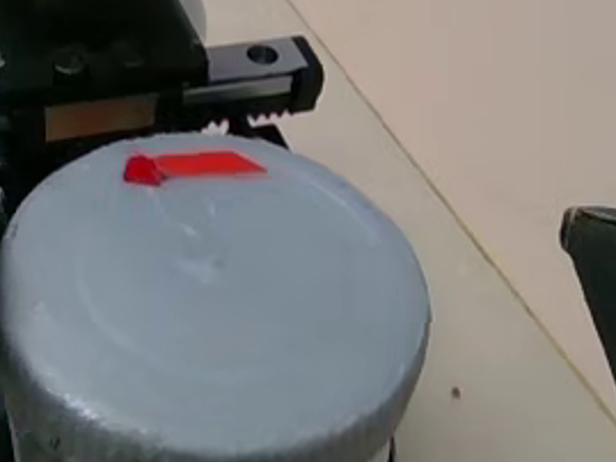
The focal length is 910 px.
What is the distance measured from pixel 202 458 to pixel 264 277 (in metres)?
0.023

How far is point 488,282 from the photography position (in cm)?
35.1

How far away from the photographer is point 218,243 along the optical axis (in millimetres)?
99

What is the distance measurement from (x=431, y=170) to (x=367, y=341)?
301 millimetres

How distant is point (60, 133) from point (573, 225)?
80mm

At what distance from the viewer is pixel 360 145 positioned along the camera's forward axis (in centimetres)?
40.0

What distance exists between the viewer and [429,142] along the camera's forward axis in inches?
15.85

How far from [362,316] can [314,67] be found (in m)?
0.071

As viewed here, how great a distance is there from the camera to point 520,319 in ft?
1.111

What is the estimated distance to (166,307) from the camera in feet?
0.300

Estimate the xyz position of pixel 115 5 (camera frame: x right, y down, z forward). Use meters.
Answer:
(-0.032, -0.038, 0.146)

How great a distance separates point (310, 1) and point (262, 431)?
420 millimetres

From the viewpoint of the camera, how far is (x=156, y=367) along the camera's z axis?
3.37 inches

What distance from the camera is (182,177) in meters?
0.108

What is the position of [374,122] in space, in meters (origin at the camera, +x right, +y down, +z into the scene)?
(0.029, -0.050, 0.413)

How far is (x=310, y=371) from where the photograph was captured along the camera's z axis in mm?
89

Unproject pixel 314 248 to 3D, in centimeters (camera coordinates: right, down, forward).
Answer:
(0.1, 0.2, 10.2)
